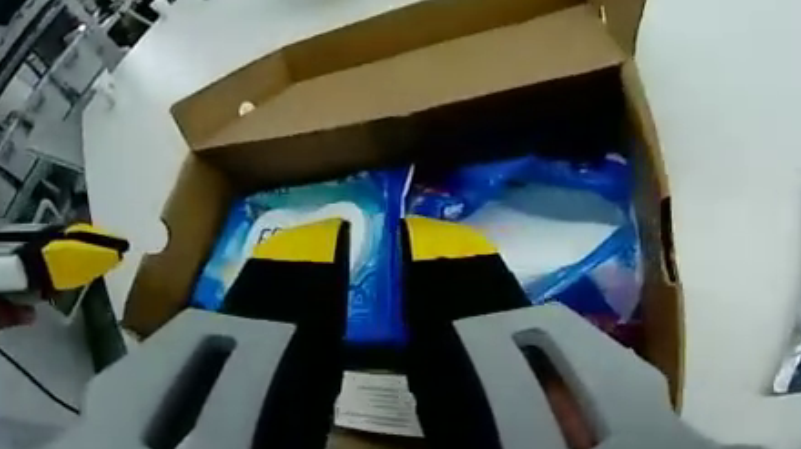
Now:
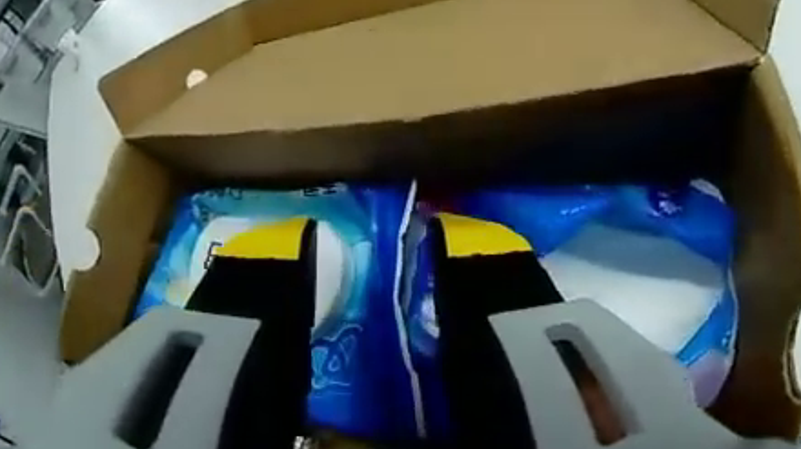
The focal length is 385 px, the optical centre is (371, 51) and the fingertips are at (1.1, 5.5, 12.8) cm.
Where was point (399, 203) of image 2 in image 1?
[401, 182]
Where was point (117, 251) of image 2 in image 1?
[181, 241]
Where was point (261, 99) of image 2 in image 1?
[302, 112]
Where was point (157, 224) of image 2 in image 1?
[216, 219]
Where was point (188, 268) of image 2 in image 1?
[240, 255]
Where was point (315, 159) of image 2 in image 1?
[345, 155]
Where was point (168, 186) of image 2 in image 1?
[226, 188]
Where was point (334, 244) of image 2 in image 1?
[359, 218]
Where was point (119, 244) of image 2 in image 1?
[183, 235]
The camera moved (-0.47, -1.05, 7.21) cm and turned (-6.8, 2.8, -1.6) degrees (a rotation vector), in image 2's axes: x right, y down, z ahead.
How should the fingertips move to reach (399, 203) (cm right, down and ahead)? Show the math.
Match in image 1: (401, 182)
Lens distortion: small
Corrected for the turn = (401, 182) rotated by (6.8, -2.8, 1.6) degrees = (379, 133)
Disparity in y = 133 - 203 = -70 px
Pixels from centre = 133 - 51 = 82 px
Depth = (focal length * move down - pixels from centre * move ahead) / disparity = (385 * (-1.05) - 82 * 7.21) / (-70) = (-404.25 - 591.22) / (-70) = -995.47 / (-70) = 14.2 cm
Right of the camera: about 1.1 cm
Down from the camera: about 6.0 cm
From the fingertips = (right, down, depth) - fingertips = (1.1, 6.0, 14.2) - (1.1, 5.5, 12.8) = (0.0, 0.5, 1.4) cm
If I closed now, would that point be between the fingertips? maybe
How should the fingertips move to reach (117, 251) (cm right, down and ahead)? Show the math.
Match in image 1: (181, 241)
Lens distortion: too large to triangulate
Estimated depth: about 16.3 cm
Right of the camera: about -14.6 cm
Down from the camera: about 11.6 cm
From the fingertips = (right, down, depth) - fingertips = (-14.6, 11.6, 16.3) - (1.1, 5.5, 12.8) = (-15.7, 6.1, 3.5) cm
If I closed now, would that point be between the fingertips? no
